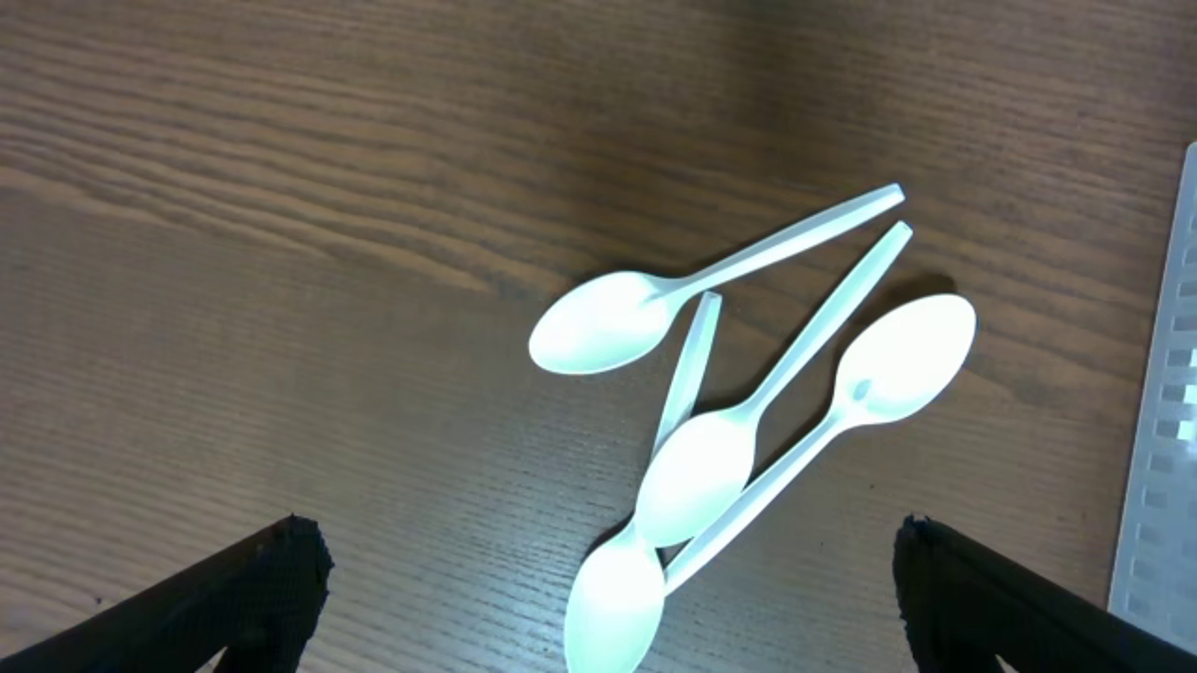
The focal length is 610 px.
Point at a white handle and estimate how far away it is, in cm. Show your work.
Position in the image: (820, 227)
Endpoints: (679, 288), (902, 193)
Size in pixels = sqrt((902 - 679)^2 + (288 - 193)^2) = 242 px
Real size ≈ 10.2 cm
Depth = focal length * real size / size in pixels = 610 * 10.2 / 242 = 25.7 cm
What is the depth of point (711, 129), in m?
0.261
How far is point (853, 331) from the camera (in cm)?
25.1
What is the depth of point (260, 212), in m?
0.274
